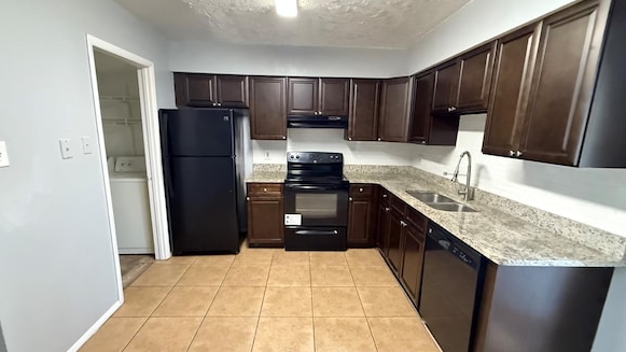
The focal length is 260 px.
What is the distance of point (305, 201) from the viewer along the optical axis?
325 cm

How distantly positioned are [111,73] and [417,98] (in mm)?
3764

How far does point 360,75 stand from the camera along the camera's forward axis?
11.5 feet

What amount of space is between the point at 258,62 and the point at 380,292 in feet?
9.85

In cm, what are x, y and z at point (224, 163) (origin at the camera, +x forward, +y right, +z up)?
(300, -100, 14)

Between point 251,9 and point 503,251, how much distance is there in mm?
2621

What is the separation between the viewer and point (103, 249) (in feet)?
6.83

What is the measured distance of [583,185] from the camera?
1514 millimetres

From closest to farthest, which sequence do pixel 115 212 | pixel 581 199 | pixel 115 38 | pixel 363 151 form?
pixel 581 199 → pixel 115 38 → pixel 115 212 → pixel 363 151

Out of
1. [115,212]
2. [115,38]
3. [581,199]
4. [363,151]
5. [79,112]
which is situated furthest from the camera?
[363,151]

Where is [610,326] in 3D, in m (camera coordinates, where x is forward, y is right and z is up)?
(1.38, 1.56, -0.79)

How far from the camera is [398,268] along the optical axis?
2.63 m

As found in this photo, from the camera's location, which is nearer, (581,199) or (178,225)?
(581,199)

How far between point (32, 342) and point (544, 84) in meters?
3.19

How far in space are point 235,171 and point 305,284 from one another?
148cm

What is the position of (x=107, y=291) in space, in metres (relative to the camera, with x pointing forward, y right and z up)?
(2.11, -1.66, -0.93)

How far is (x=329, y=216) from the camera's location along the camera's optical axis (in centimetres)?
330

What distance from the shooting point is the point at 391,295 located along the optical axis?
2.48 m

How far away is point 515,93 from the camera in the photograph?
164cm

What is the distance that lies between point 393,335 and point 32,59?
2923 mm

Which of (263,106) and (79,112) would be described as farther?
(263,106)

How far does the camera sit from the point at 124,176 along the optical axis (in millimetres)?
3078

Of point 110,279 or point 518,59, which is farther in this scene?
point 110,279
